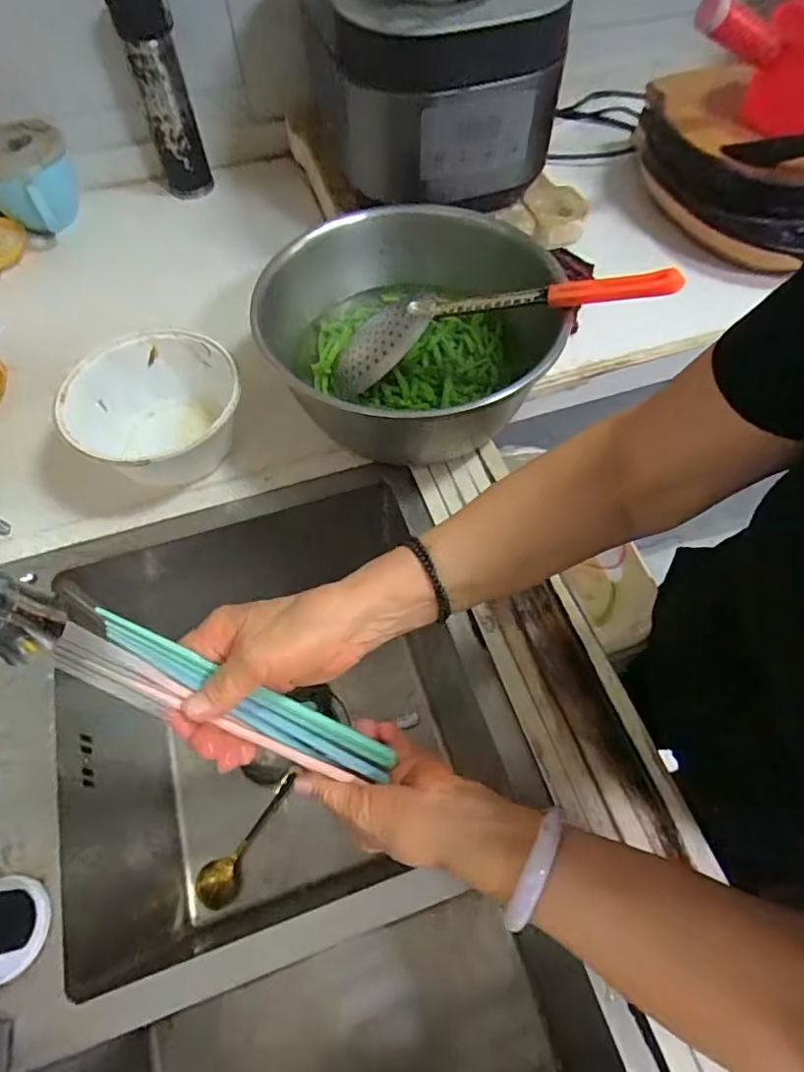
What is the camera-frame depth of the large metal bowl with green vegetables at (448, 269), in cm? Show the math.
Edges: (249, 319), (573, 319)
Physical size across the view ≈ 32.7 cm
Size in pixels = 573 - 249 = 324 px
Focal length ≈ 560 px
Distance = focal length · physical size / size in pixels = 560 · 32.7 / 324 = 56.5 cm
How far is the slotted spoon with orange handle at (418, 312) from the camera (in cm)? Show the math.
Edges: (332, 382), (677, 268)
Physical size across the view ≈ 33.8 cm
Size in pixels = √((677 - 332)² + (382 - 268)²) = 363 px
Distance = focal length · physical size / size in pixels = 560 · 33.8 / 363 = 52.1 cm
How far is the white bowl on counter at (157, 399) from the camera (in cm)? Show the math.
Edges: (53, 405), (238, 405)
Physical size across the view ≈ 18.5 cm
Size in pixels = 238 - 53 = 185 px
Distance = focal length · physical size / size in pixels = 560 · 18.5 / 185 = 56.0 cm
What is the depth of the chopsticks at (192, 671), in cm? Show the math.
Edges: (97, 636), (390, 777)
Physical size across the view ≈ 20.2 cm
Size in pixels = √((390 - 97)² + (777 - 636)²) = 325 px
Distance = focal length · physical size / size in pixels = 560 · 20.2 / 325 = 34.8 cm
